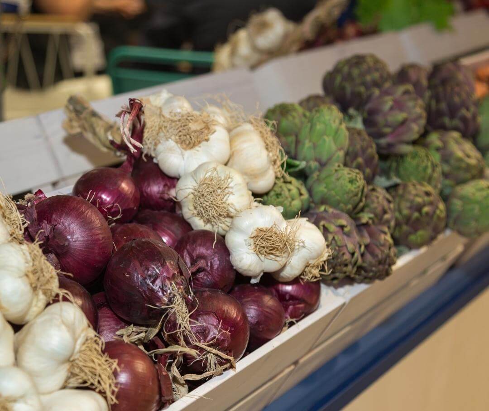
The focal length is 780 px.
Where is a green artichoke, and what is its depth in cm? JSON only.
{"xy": [338, 241], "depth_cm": 79.2}
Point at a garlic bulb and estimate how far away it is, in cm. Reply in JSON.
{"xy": [63, 351], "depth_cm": 57.9}
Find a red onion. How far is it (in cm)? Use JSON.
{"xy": [71, 235], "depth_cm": 64.9}
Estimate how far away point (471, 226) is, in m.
1.00
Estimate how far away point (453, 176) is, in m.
1.04
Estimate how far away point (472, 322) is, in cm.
103.0
